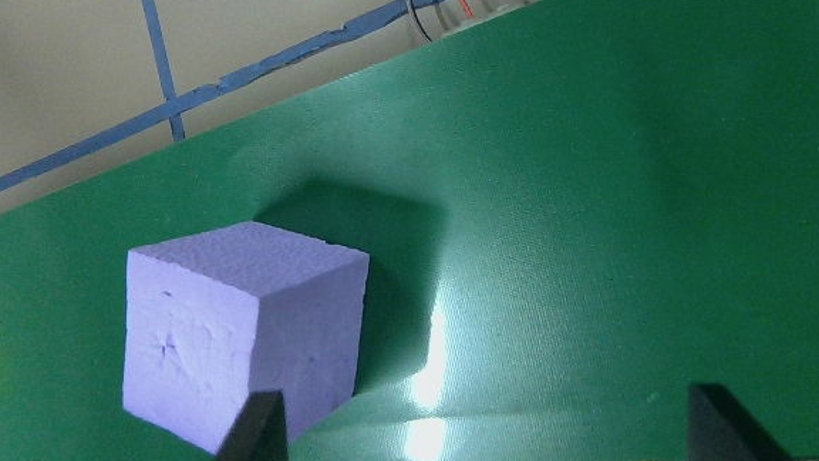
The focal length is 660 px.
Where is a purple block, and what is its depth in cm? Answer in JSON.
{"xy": [242, 309], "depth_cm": 20.1}
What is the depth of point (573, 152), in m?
0.212
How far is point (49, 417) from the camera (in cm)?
34.7
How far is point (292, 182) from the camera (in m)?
0.264
